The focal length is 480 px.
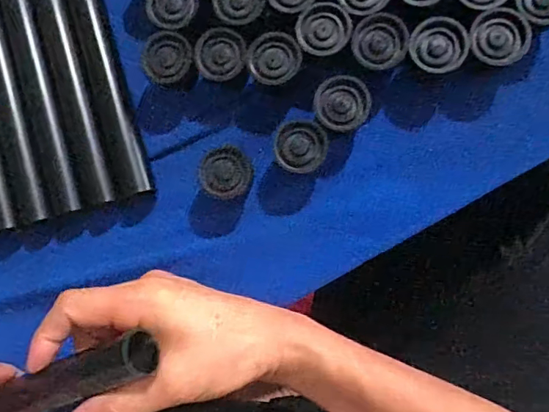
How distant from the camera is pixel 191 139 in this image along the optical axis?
1.133 feet

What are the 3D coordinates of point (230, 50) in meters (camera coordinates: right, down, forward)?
(-0.029, -0.103, 0.314)

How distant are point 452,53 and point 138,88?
21.7 centimetres

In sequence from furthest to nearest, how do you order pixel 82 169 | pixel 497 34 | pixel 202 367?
pixel 82 169 → pixel 497 34 → pixel 202 367

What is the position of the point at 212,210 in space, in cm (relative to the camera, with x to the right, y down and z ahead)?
(-4.5, 0.3, 34.3)

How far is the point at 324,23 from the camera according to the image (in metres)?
0.306

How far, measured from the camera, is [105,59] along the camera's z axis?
34.0cm

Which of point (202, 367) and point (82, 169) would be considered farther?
point (82, 169)

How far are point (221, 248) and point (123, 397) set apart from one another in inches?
4.79

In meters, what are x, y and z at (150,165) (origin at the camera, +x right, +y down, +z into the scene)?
(-0.090, -0.029, 0.345)

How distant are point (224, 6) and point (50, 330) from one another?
0.227 meters

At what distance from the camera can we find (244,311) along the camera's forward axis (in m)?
0.285

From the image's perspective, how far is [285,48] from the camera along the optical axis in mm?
309

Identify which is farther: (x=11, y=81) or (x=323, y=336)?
(x=11, y=81)

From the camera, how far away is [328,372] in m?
0.282

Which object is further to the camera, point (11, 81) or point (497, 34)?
point (11, 81)

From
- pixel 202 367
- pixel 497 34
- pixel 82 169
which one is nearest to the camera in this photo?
pixel 202 367

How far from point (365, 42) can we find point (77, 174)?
0.217 meters

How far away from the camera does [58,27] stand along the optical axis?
34.8 centimetres

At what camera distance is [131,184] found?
33.1cm

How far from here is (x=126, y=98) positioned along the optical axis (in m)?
0.342

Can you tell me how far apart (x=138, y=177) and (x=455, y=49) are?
0.733 feet

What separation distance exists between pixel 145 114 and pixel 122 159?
3.8 cm
